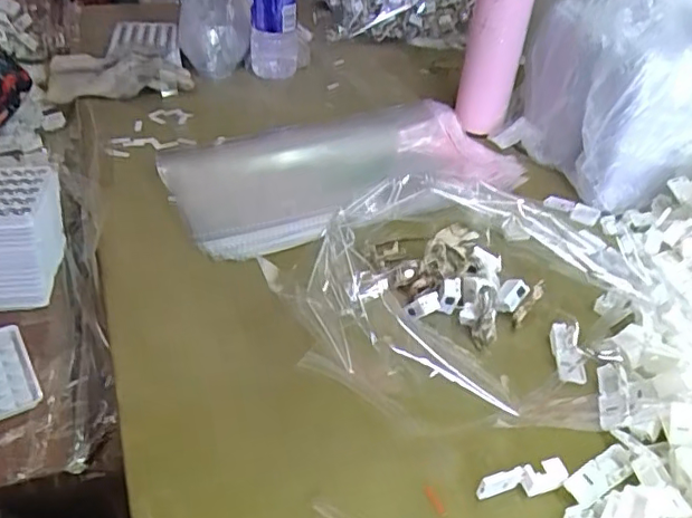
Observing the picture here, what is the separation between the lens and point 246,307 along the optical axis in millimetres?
503

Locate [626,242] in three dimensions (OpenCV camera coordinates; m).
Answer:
(0.264, -0.015, 0.601)

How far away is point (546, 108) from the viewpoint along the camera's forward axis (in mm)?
721

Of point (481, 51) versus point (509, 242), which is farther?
point (481, 51)

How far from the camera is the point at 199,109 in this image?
2.550ft

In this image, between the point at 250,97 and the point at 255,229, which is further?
the point at 250,97

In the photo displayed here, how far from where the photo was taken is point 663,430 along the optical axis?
42.1 centimetres

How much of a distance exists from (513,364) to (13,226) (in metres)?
0.409

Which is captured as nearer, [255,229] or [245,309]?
[245,309]

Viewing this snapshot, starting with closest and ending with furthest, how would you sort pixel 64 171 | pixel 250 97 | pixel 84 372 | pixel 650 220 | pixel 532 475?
1. pixel 532 475
2. pixel 84 372
3. pixel 650 220
4. pixel 64 171
5. pixel 250 97

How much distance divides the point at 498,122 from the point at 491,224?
0.788 ft

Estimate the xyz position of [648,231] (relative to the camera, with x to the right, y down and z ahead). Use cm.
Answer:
(28.1, -2.5, 59.1)

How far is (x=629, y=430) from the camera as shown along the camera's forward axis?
1.408ft

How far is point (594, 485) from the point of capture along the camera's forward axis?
0.393m

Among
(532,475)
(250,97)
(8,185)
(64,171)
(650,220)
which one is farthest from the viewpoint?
(250,97)

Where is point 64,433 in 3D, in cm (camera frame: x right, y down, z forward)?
(-20.0, 12.4, 45.1)

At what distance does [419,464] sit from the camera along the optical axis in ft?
1.322

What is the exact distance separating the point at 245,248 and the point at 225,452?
0.213 m

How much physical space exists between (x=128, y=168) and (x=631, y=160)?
510mm

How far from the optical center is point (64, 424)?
1.495ft

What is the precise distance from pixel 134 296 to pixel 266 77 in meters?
0.490

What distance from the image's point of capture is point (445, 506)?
1.256 ft

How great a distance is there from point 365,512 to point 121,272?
0.289 metres
